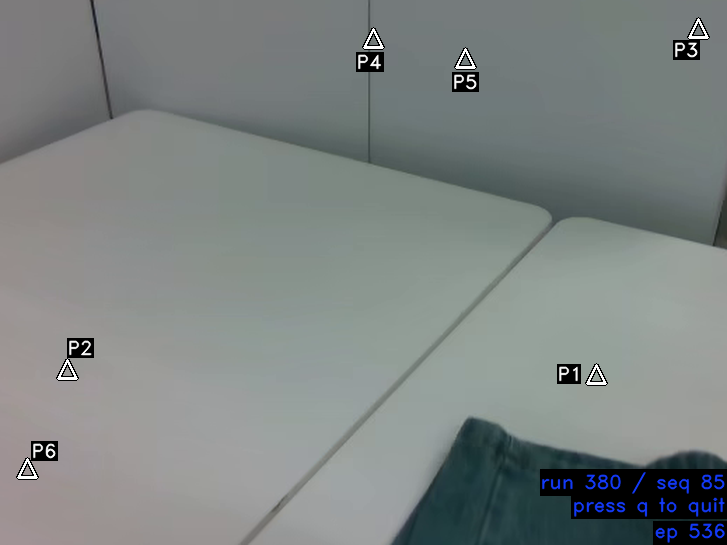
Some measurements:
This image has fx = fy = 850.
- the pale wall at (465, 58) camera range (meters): 0.905
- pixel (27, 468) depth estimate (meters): 0.561
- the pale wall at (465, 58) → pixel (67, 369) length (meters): 0.515
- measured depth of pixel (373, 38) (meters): 0.945
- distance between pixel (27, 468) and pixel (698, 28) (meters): 0.669
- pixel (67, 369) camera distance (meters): 0.654
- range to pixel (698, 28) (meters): 0.787
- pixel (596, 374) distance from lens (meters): 0.652
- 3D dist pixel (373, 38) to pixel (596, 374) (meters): 0.476
